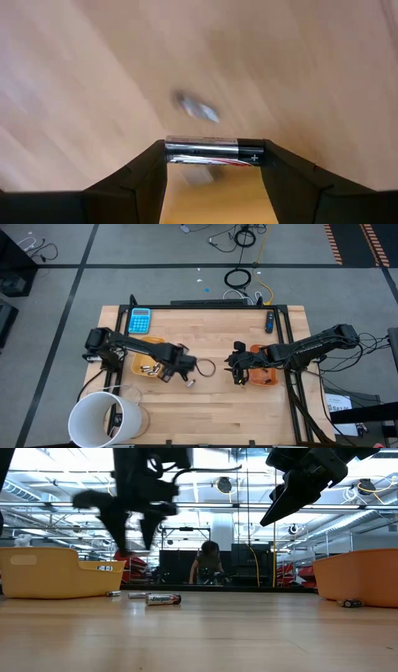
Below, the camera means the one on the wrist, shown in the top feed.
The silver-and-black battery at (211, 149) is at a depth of 9 centimetres.
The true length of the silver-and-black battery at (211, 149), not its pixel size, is 5 centimetres.
